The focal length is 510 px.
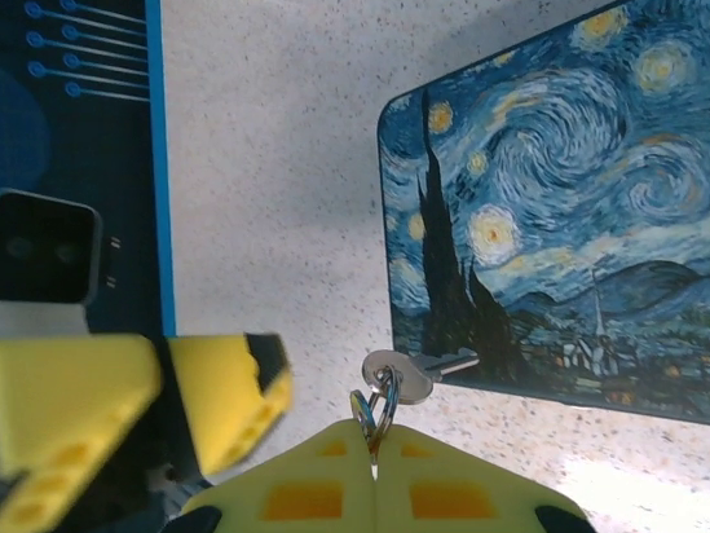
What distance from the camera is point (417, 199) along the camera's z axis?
222 mm

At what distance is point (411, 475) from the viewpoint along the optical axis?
7.2 cm

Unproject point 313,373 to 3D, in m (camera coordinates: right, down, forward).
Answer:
(-0.034, 0.089, 0.423)

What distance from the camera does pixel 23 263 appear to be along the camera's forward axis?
0.193 metres

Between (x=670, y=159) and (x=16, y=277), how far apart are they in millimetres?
226

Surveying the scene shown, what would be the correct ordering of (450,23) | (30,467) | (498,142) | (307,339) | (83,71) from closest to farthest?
(30,467) → (498,142) → (450,23) → (307,339) → (83,71)

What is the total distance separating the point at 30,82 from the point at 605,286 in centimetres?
71.3

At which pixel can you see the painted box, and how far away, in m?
(600, 206), 0.159 m

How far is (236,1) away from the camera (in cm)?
49.5

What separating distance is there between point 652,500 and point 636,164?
0.525ft

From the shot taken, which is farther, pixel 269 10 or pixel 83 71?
pixel 83 71

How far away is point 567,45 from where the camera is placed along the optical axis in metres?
0.164

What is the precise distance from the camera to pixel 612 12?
0.500 feet

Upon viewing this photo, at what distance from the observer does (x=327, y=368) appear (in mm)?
407

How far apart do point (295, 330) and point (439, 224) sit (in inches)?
10.06

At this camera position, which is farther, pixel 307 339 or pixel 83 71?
pixel 83 71

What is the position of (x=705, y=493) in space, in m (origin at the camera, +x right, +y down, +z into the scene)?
(0.146, 0.095, 0.205)

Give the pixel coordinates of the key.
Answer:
[422, 368]

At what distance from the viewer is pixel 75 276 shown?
8.16 inches
